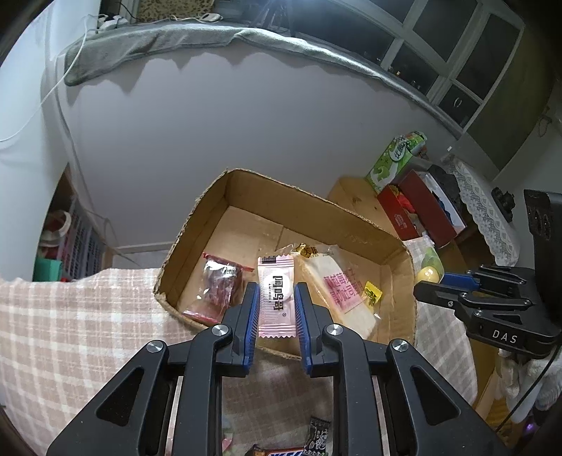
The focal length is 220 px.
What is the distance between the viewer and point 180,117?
1.433 ft

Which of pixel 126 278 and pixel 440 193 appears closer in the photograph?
pixel 126 278

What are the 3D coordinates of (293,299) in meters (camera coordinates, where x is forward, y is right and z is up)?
(0.122, 0.010, -0.039)

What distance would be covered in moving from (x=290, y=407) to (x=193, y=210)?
22.1 cm

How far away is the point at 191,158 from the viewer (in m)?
0.56

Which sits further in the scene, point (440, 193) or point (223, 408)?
point (440, 193)

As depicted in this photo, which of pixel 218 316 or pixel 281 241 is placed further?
pixel 281 241

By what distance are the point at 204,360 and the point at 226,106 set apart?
0.54 m

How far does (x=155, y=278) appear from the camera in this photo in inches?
8.15

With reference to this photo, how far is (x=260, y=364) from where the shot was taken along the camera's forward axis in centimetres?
18.9

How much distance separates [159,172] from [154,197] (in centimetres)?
11.2

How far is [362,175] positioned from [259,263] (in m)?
0.86

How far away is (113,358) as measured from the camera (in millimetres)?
142

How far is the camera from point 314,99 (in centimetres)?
49.8

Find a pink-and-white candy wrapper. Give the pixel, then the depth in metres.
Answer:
(276, 294), 0.123 metres

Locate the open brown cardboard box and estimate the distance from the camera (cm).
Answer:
[281,196], 25.4 cm

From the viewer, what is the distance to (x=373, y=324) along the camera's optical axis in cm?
19.4

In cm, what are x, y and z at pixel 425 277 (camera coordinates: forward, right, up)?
(15.2, 12.8, -3.8)

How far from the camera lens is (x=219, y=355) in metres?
0.07
